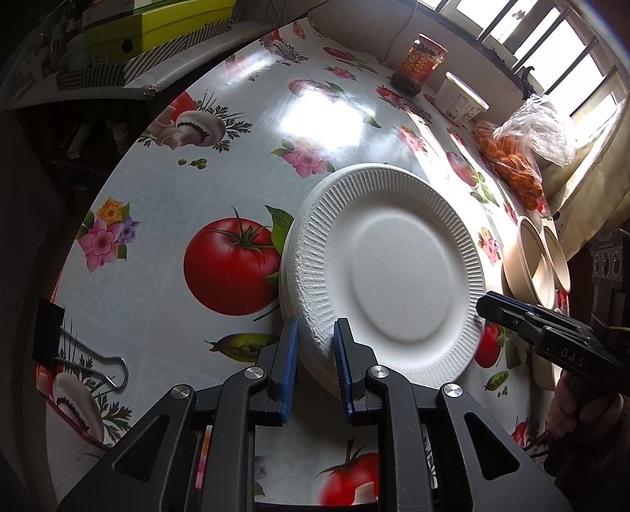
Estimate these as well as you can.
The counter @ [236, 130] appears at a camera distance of 195mm.
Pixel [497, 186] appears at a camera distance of 347mm.
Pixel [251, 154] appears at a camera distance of 189mm.
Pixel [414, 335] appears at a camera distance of 151mm.
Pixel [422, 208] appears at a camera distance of 184mm.
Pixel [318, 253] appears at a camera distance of 140mm.
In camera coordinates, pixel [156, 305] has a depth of 126mm.
